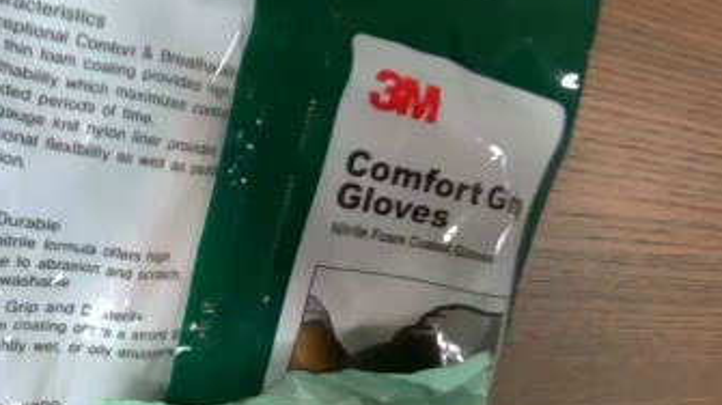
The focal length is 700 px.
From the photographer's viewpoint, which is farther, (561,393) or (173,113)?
(561,393)

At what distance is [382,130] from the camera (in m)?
0.154

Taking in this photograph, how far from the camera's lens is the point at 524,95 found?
16.8 centimetres

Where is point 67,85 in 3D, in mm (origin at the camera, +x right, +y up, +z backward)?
(-51, 21, -128)

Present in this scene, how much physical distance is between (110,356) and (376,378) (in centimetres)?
5.2

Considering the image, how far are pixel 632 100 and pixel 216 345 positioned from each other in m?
0.124

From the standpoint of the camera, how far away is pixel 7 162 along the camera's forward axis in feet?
0.419

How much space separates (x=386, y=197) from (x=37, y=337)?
2.95 inches

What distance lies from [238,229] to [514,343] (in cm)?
8.2

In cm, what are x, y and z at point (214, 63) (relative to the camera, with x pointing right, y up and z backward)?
(-2.8, 2.7, -13.9)

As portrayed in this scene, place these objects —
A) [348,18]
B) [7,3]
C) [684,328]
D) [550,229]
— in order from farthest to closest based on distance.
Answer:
[684,328] → [550,229] → [348,18] → [7,3]

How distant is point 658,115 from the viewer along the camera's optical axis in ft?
0.621

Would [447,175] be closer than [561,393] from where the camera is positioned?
Yes

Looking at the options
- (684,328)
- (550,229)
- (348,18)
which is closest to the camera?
(348,18)

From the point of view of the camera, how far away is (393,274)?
0.161 m

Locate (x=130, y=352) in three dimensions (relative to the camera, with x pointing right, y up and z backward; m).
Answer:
(-0.045, -0.029, -0.139)

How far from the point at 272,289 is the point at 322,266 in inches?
0.47

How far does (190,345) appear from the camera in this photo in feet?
0.471

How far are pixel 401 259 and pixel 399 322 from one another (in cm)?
1.5

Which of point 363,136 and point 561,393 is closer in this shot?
point 363,136

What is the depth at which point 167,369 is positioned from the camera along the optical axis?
0.142 meters

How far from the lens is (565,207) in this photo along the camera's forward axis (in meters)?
0.182

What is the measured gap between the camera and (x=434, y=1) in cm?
15.4
